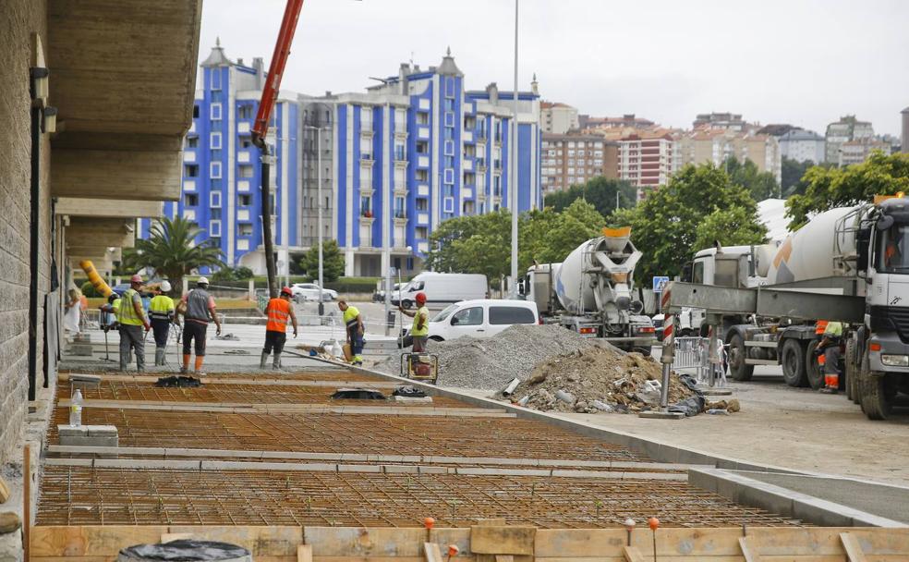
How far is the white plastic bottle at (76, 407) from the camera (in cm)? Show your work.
Edge pixels: (77, 388), (74, 427)
Real size ≈ 34.1 cm
Size in the image = √((77 - 74)² + (427 - 388)²) = 39 px
Focal length ≈ 1220 px
Distance = focal length · real size / size in the image = 1220 · 34.1 / 39 = 1066.7 cm
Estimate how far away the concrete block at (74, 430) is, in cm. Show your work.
Edge pixels: (57, 431), (87, 431)
Real size ≈ 25.3 cm
Size in the image = 87 - 57 = 30 px
Distance = focal length · real size / size in the image = 1220 · 25.3 / 30 = 1028.9 cm
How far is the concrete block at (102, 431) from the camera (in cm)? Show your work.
Edge pixels: (87, 430), (118, 431)
Real size ≈ 26.6 cm
Size in the image = √((118 - 87)² + (431 - 430)²) = 31 px
Distance = focal length · real size / size in the image = 1220 · 26.6 / 31 = 1046.8 cm
